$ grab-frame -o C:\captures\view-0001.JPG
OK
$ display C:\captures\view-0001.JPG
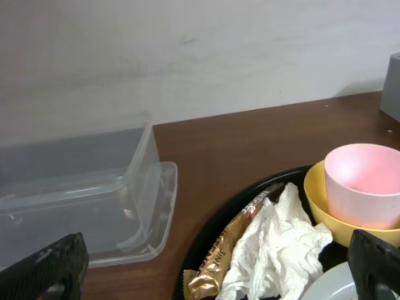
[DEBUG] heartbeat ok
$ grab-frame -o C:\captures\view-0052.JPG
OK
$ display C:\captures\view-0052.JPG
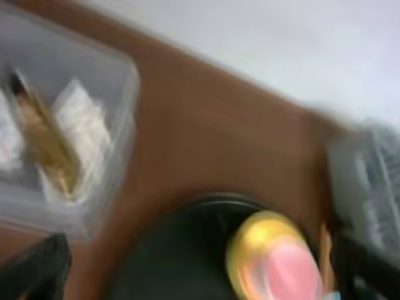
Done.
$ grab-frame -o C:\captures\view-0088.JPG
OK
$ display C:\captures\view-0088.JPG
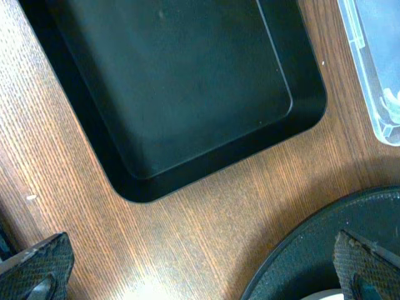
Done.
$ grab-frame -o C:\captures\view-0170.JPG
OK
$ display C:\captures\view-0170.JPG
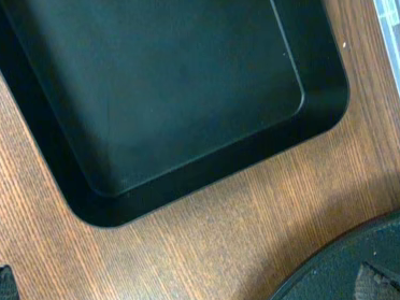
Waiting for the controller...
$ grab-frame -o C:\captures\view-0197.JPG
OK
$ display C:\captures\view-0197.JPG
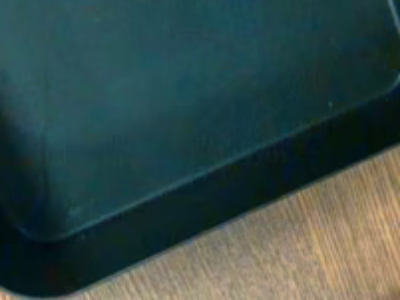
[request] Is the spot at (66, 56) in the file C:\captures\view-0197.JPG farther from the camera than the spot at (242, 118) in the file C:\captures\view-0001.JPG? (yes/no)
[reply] No.
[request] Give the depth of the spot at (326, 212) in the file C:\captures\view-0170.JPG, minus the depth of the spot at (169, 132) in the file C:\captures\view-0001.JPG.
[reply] -316 millimetres.
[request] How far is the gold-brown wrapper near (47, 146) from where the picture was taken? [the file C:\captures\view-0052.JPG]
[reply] 319 millimetres.
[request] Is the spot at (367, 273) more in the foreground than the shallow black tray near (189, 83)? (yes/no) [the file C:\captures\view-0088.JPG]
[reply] Yes.
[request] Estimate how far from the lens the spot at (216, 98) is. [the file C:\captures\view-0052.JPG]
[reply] 519 millimetres.
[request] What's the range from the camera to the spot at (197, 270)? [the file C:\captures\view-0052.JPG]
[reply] 349 millimetres.
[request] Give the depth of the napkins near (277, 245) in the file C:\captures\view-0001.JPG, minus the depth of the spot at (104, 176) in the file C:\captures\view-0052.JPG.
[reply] -116 millimetres.
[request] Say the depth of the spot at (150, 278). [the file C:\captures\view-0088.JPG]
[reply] 261 millimetres.
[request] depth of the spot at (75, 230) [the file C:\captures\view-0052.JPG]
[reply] 314 millimetres.
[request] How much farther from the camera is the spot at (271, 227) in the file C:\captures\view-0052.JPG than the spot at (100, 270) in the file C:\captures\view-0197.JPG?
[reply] 151 millimetres.
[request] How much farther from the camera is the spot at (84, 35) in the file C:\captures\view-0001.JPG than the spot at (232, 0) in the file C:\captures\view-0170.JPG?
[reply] 303 millimetres.
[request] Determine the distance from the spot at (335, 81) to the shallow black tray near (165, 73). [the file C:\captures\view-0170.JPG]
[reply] 113 millimetres.
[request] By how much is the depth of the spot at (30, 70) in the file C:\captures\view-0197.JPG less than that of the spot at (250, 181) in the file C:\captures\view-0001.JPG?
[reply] 162 millimetres.
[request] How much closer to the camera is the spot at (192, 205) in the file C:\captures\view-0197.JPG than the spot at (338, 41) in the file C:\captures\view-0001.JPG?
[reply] 299 millimetres.
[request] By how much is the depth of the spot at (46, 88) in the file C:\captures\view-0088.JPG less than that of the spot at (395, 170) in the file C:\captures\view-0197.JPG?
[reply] 41 millimetres.
